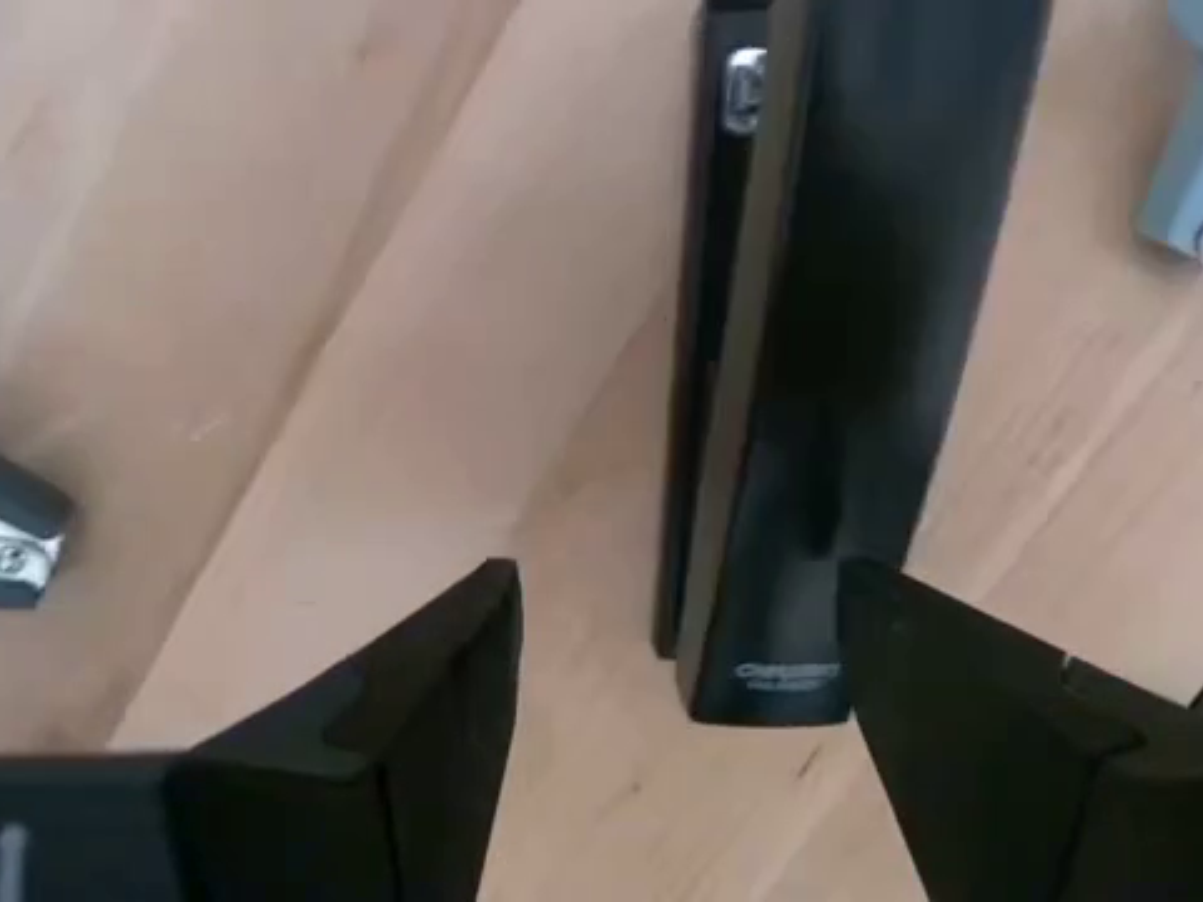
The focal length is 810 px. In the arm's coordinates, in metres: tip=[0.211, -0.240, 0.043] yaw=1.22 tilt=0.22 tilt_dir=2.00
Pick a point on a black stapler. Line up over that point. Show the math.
Black stapler: at (855, 326)
Going straight down, the gripper lands at: (625, 506)
Gap right in the image ≈ 0.019 m
Gap up in the image ≈ 0.037 m
Image right, in the arm's axes = (cos(yaw), sin(yaw)) = (cos(1.22), sin(1.22)) = (0.344, 0.939)
Image up, in the arm's axes = (-sin(yaw), cos(yaw)) = (-0.939, 0.344)
Move = gap right * image right + gap up * image up = 0.019 * (0.344, 0.939) + 0.037 * (-0.939, 0.344) = (-0.028, 0.031) m
New position = tip + move = (0.211, -0.240) + (-0.028, 0.031) = (0.183, -0.209) m
Length of the move = sqrt((-0.028)^2 + 0.031^2) = 0.042 m
Lined up before the move (within 0.02 m)? 0.042 >= 0.02, so no
